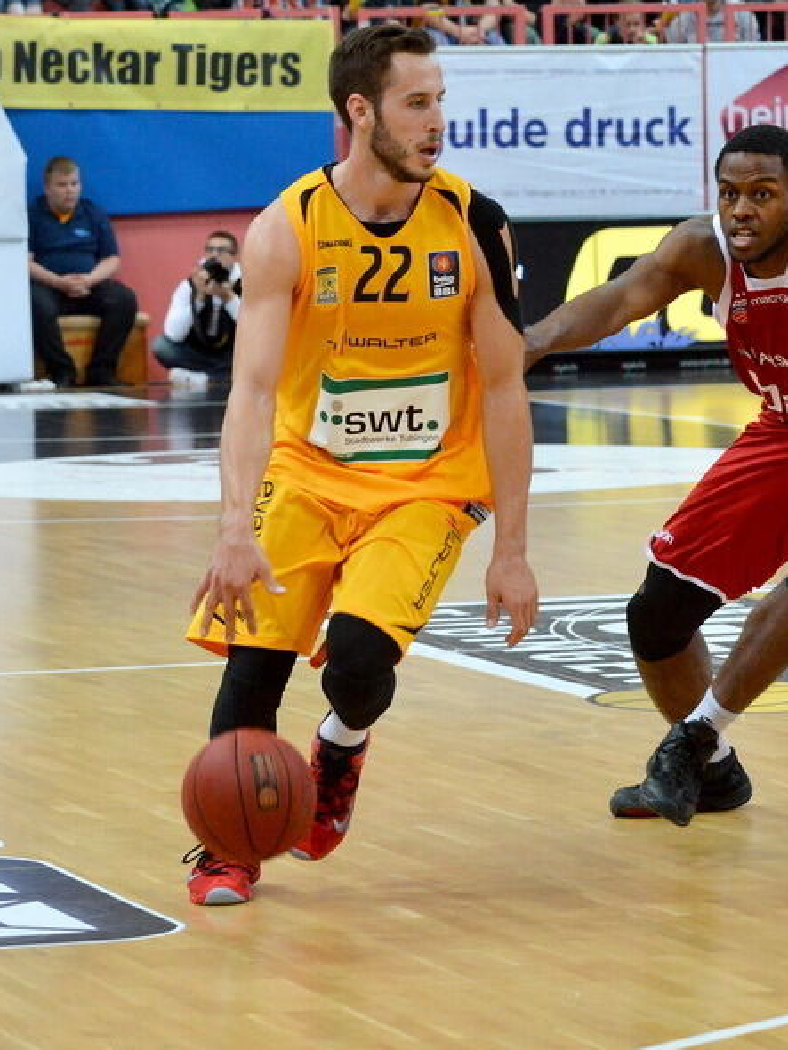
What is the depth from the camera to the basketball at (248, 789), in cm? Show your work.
Edge pixels: (250, 729), (250, 866)
Real size across the line of sight: about 28.1 cm
Size in pixels = 866 - 729 = 137 px
Focal length: about 2690 px
Distance from the camera = focal length * real size / size in pixels = 2690 * 28.1 / 137 = 551.7 cm
